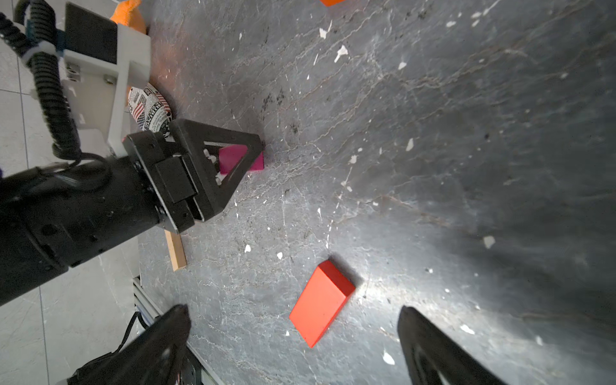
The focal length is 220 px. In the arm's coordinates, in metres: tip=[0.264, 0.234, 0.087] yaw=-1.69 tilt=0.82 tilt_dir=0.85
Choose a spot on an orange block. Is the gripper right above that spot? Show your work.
Orange block: at (328, 290)
Going straight down, the gripper lands at: (369, 266)
Error right in the image ≈ -0.025 m
Error up in the image ≈ -0.019 m
Image right, in the arm's axes = (cos(yaw), sin(yaw)) = (cos(-1.69), sin(-1.69)) = (-0.119, -0.993)
Image up, in the arm's axes = (-sin(yaw), cos(yaw)) = (0.993, -0.119)
Move = error right × image right + error up × image up = -0.025 × (-0.119, -0.993) + (-0.019) × (0.993, -0.119) = (-0.016, 0.027) m
Goal = tip + move = (0.264, 0.234) + (-0.016, 0.027) = (0.248, 0.261) m
Length of the move = √((-0.016)² + 0.027²) = 0.031 m
Lined up (within 0.02 m)? 0.031 ≥ 0.02, so no
